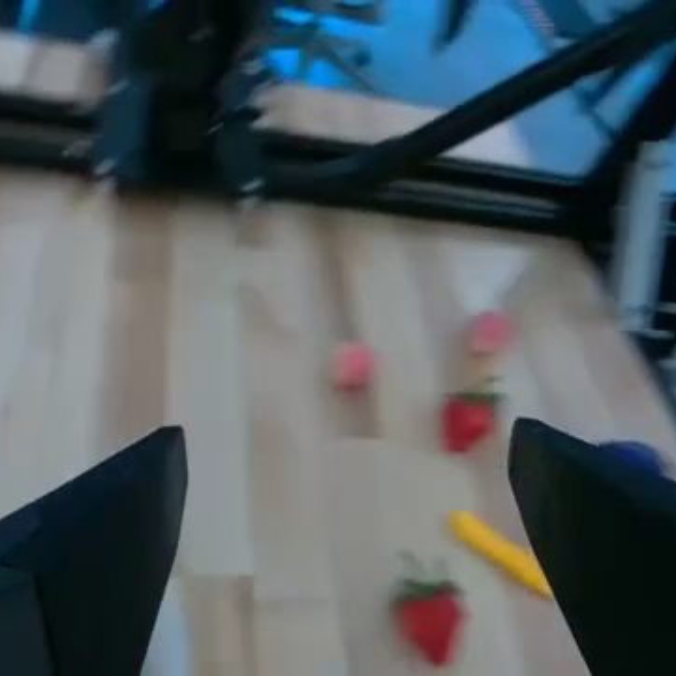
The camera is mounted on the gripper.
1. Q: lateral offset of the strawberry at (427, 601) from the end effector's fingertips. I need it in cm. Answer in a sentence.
Measured sideways from the fingers, the position of the strawberry at (427, 601) is 5.4 cm to the right.
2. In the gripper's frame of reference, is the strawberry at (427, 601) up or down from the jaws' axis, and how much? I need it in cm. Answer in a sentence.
Measured in the wrist cam image, the strawberry at (427, 601)'s vertical distance from the end effector's aim line is 15.7 cm down.
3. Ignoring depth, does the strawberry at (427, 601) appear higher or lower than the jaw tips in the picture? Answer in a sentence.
In the picture, the strawberry at (427, 601) appears lower than the jaw tips.
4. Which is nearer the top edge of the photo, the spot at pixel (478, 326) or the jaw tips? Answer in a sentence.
The spot at pixel (478, 326) is closer to the top edge than the jaw tips.
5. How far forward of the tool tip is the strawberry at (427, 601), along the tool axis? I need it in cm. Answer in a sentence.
The gripper's remaining advance to be level with the strawberry at (427, 601) is 13.2 cm.
